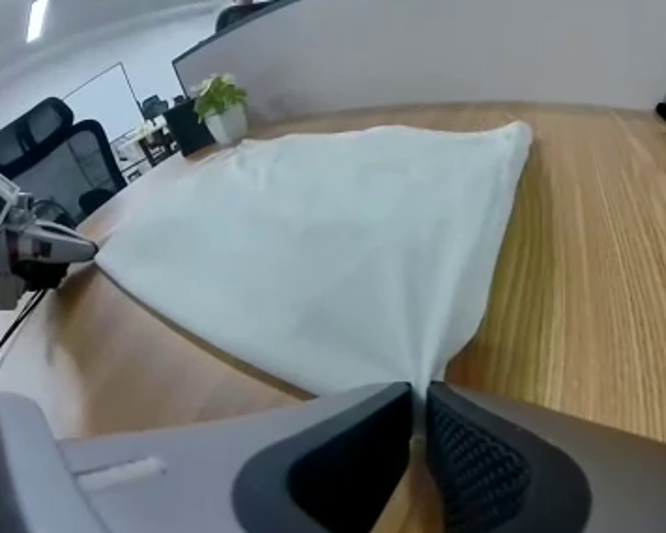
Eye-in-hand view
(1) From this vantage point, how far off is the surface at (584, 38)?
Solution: 22.4 cm.
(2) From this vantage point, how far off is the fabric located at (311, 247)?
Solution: 18.7 cm.
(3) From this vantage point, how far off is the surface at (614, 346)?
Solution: 8.3 cm.
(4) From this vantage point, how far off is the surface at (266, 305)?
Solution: 17.2 cm.
